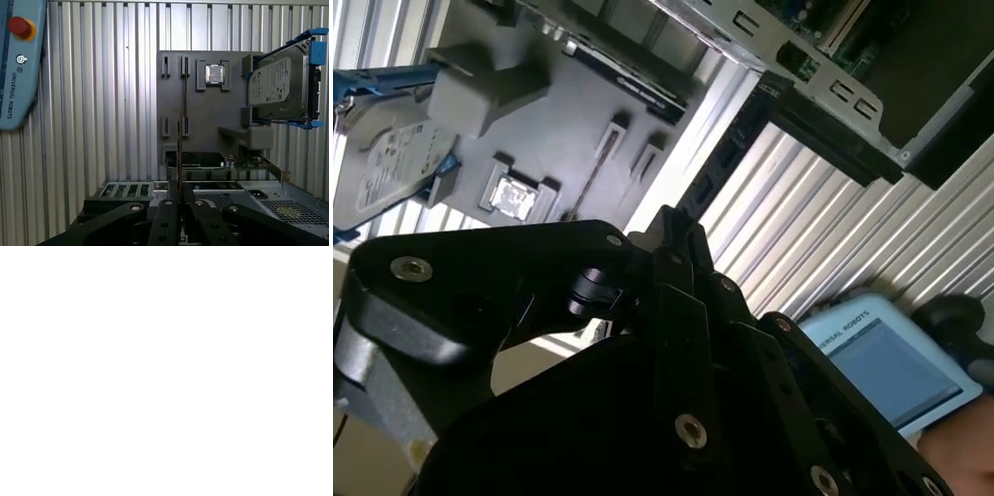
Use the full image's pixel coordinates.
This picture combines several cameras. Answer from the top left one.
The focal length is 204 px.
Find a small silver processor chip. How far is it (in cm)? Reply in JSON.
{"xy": [215, 74], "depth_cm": 36.7}
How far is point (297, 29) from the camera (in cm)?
38.9
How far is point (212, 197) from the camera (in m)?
0.32
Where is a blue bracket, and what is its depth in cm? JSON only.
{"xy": [317, 53], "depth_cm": 23.0}
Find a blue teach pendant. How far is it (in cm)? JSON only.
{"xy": [20, 62], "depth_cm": 33.9}
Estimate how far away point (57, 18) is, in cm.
36.9
